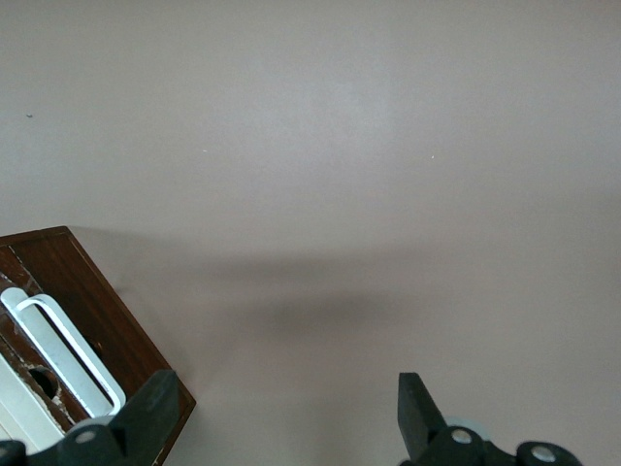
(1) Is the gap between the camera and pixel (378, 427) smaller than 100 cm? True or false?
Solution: true
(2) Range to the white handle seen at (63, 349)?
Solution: 44 cm
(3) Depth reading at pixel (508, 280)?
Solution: 59 cm
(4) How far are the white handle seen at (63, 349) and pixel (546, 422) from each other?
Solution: 74 cm
